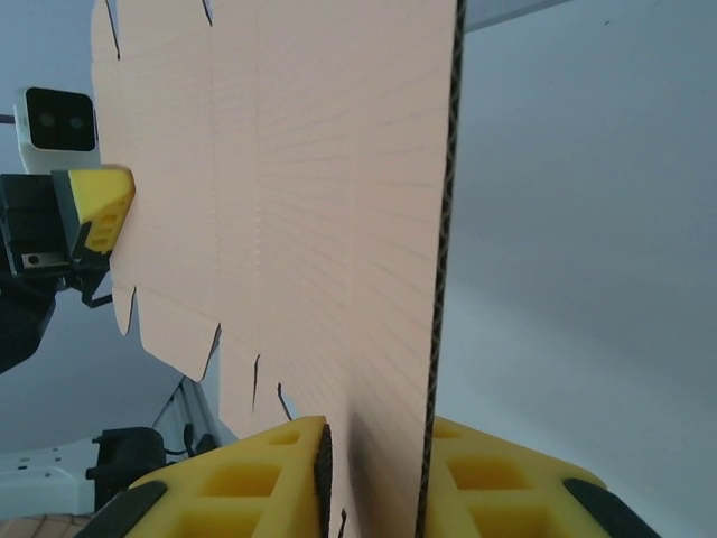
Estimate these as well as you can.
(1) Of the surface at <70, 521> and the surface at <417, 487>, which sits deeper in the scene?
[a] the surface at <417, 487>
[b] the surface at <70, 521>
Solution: [b]
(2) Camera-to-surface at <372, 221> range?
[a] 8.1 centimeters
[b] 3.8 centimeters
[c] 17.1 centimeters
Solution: [a]
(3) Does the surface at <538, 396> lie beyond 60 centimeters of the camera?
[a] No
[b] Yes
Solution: [a]
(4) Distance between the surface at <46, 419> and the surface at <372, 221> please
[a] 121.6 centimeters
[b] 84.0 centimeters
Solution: [b]
